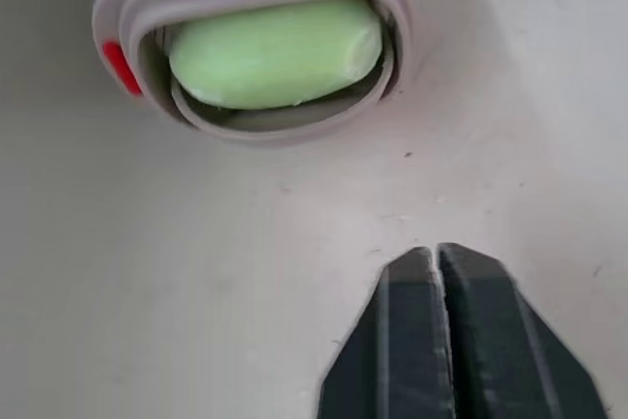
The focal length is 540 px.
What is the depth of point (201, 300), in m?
0.143
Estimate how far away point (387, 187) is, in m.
0.155
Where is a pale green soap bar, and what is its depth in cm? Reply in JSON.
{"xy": [293, 53], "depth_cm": 10.8}
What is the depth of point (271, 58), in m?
0.109
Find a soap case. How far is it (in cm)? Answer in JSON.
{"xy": [139, 7], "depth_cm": 10.8}
